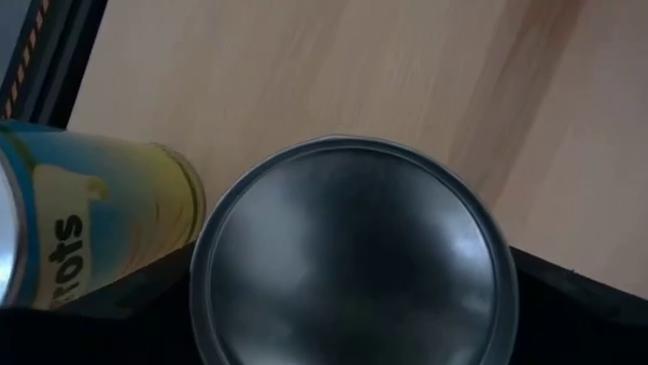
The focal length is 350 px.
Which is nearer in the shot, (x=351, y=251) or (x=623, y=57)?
(x=351, y=251)

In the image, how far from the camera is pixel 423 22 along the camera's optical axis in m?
0.165

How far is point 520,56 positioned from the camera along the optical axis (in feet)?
0.660

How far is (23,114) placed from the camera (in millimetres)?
216

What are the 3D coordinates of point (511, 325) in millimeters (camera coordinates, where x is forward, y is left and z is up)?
(77, -42, -32)

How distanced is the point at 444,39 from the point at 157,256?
0.529ft

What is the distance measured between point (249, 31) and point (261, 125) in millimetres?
48

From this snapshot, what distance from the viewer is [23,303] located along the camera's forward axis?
0.277 feet

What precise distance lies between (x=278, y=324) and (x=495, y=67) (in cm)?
19.1

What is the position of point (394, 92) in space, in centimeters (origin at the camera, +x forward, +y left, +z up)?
(16.6, -3.3, 4.3)

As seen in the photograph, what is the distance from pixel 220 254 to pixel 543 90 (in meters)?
0.202

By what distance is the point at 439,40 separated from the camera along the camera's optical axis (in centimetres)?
16.4

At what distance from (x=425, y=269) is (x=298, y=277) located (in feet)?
0.102

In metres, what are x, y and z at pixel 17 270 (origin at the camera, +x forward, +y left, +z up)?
(0.081, 0.073, -0.021)

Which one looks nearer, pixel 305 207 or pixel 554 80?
pixel 305 207

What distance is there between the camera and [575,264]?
0.196 m

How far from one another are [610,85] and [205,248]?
23.1 cm

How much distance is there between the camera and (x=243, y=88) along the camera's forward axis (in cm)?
17.6

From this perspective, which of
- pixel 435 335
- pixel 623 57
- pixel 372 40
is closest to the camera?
pixel 435 335

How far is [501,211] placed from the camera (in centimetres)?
20.1

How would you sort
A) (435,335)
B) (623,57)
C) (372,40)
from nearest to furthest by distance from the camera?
(435,335), (372,40), (623,57)

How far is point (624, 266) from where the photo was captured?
19.3cm

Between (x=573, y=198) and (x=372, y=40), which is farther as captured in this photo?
(x=573, y=198)
